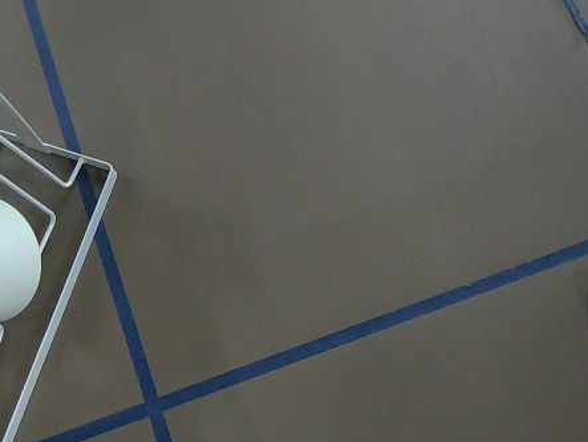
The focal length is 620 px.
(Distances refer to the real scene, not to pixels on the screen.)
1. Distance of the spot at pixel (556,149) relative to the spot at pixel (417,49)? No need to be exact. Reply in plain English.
It comes to 13 centimeters.
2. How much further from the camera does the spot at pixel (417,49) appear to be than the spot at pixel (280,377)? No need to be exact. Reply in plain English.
The spot at pixel (417,49) is farther by 8 centimeters.
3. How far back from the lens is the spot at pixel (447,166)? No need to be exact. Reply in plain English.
47 centimeters or so.
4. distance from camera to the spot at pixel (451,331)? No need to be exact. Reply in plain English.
That's 43 centimeters.
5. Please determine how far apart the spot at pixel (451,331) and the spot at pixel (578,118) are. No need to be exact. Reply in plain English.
Looks like 19 centimeters.
